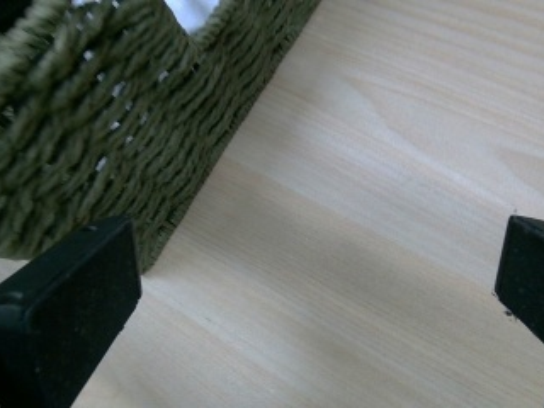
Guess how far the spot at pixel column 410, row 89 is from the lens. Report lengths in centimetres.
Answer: Approx. 19.2 centimetres
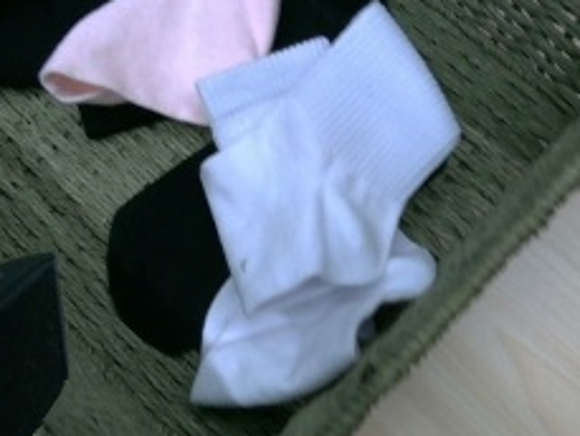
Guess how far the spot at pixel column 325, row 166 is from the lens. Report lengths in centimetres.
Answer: Approx. 25.7 centimetres
